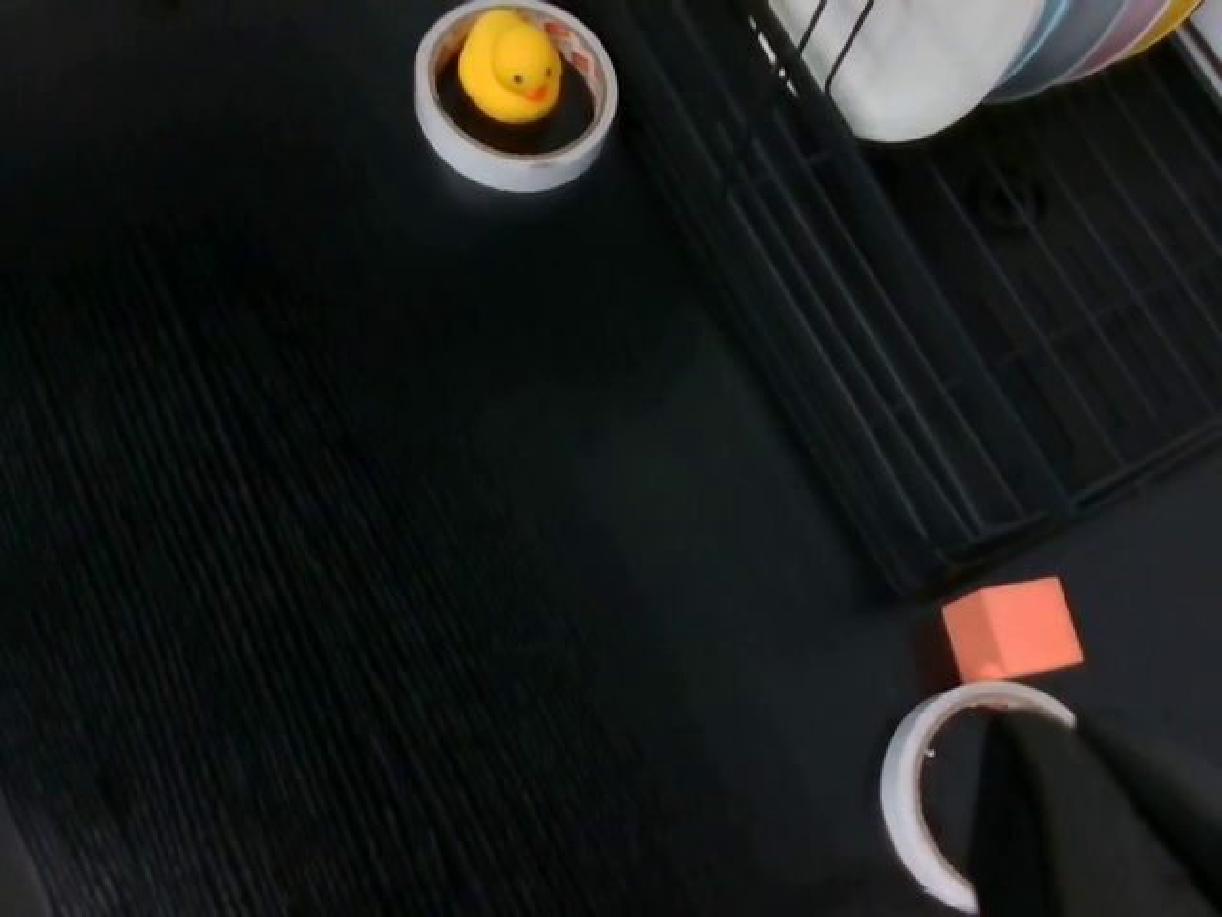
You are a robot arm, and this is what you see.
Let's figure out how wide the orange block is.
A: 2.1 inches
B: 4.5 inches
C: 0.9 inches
A

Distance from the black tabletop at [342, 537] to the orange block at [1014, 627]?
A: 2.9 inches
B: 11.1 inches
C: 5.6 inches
B

